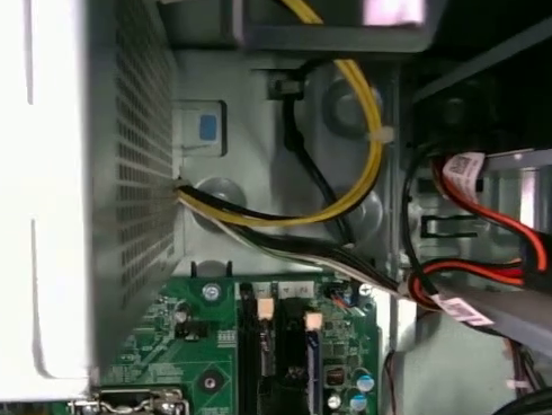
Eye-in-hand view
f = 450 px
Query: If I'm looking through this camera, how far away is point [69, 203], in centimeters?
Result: 6.2 cm
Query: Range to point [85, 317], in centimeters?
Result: 6.3 cm
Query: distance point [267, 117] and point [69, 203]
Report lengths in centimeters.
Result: 16.5 cm
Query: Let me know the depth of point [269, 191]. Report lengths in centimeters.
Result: 22.1 cm
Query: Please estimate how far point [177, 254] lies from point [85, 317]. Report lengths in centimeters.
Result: 12.5 cm
